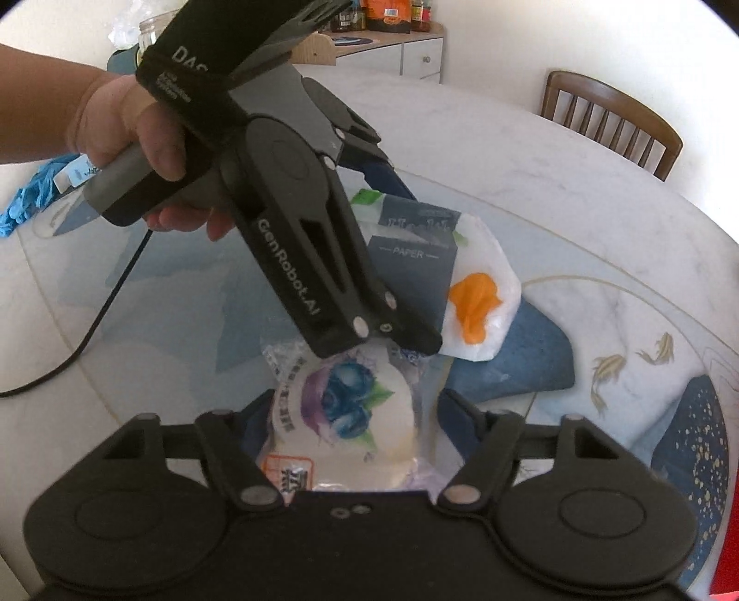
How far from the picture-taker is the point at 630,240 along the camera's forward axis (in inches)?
9.70

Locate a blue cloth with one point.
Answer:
(27,198)

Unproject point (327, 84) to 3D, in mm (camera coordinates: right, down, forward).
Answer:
(-55, -364, 448)

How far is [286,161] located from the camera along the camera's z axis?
9.9 centimetres

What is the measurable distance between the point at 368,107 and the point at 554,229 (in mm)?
283

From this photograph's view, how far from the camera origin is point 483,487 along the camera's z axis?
0.06 metres

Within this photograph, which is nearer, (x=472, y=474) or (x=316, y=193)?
(x=472, y=474)

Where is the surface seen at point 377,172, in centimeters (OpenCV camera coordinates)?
(0.8, -7.9, 17.5)

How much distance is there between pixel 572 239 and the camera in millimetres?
241

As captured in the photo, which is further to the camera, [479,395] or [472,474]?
[479,395]

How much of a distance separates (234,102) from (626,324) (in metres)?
0.26

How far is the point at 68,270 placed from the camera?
22.4cm

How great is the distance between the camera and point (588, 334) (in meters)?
0.19

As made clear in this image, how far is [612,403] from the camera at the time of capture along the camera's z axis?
6.28 inches

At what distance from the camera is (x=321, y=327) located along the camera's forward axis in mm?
111

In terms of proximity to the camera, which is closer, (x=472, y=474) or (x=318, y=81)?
(x=472, y=474)

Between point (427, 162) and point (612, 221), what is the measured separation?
0.19 meters

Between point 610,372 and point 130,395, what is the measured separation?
28.8 centimetres
